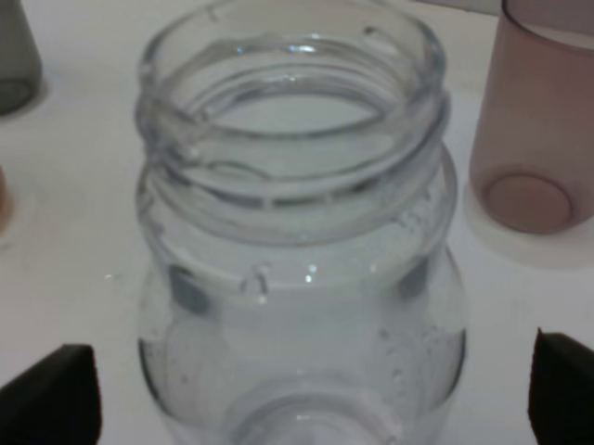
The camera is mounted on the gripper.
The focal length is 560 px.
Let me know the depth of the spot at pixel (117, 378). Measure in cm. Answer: Somewhere near 22.2 centimeters.
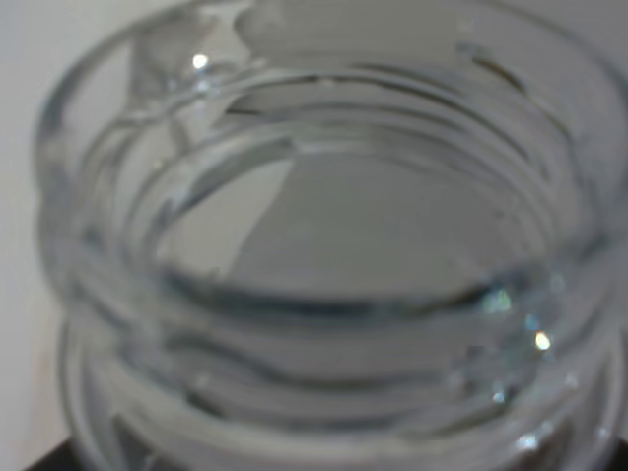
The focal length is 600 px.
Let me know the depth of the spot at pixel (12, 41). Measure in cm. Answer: Somewhere near 28.8 centimeters.
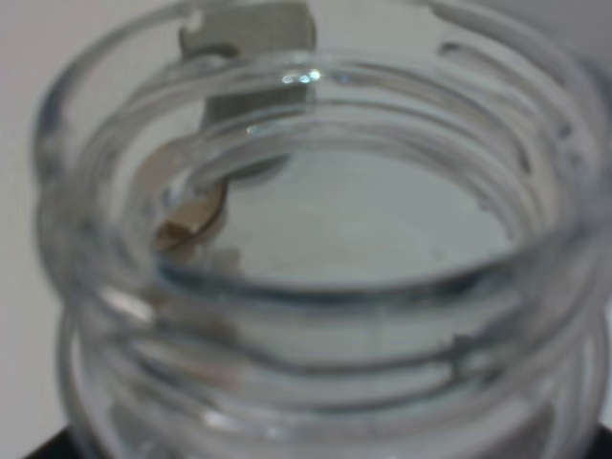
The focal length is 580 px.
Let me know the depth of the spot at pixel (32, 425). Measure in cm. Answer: Somewhere near 26.4 centimeters.
